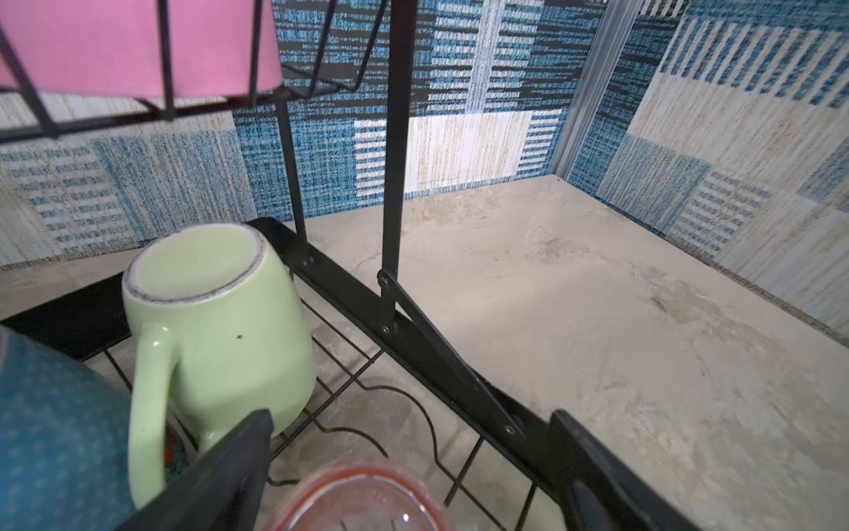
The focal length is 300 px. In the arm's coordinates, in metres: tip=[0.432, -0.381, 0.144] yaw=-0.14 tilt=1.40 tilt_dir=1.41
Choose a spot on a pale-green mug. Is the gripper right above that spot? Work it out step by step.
Pale-green mug: at (216, 317)
Going straight down, the gripper lands: below the picture
Error right in the picture ≈ -0.080 m
Error up in the picture ≈ 0.038 m
Picture right, in the arm's axes = (cos(yaw), sin(yaw)) = (cos(-0.14), sin(-0.14)) = (0.990, -0.140)
Picture up, in the arm's axes = (-sin(yaw), cos(yaw)) = (0.140, 0.990)
Move = error right · picture right + error up · picture up = -0.080 · (0.990, -0.140) + 0.038 · (0.140, 0.990) = (-0.074, 0.049) m
New position = tip + move = (0.432, -0.381) + (-0.074, 0.049) = (0.358, -0.332) m
Length of the move = √((-0.074)² + 0.049²) = 0.089 m
Lined up (within 0.02 m)? 0.089 ≥ 0.02, so no
